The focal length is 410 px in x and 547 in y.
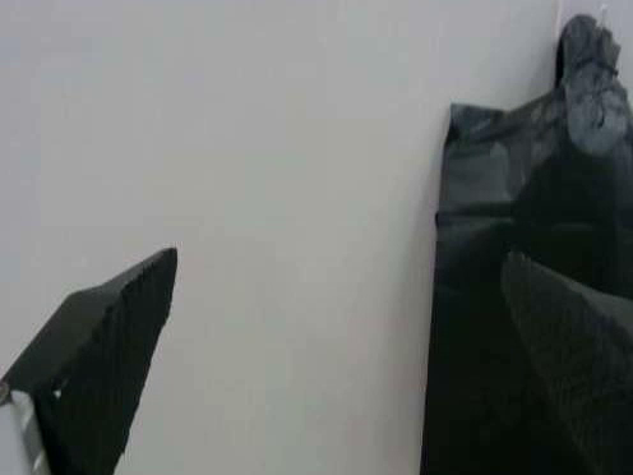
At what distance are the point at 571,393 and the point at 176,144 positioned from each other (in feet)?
1.408

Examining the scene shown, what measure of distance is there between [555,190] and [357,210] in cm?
20.4

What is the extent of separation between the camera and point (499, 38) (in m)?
0.472

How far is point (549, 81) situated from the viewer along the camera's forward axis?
480 mm

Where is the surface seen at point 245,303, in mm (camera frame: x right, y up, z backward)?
(-82, -58, -476)

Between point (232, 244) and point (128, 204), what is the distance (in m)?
0.120

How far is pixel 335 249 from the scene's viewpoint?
47.9cm

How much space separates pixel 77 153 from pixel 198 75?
0.147 metres

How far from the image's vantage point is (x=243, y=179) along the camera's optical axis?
0.463 m

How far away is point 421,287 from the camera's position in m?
0.492

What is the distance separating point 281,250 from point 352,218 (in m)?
0.086

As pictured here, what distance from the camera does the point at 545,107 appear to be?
1.443 feet

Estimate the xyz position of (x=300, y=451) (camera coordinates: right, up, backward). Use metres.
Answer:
(-0.020, -0.197, -0.499)

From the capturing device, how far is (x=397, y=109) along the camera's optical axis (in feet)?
1.543

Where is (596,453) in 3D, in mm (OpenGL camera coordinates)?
(59, -34, -88)

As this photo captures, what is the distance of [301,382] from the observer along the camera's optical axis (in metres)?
0.490

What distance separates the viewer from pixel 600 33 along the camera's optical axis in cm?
44.0

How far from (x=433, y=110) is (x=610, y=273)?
0.229 meters
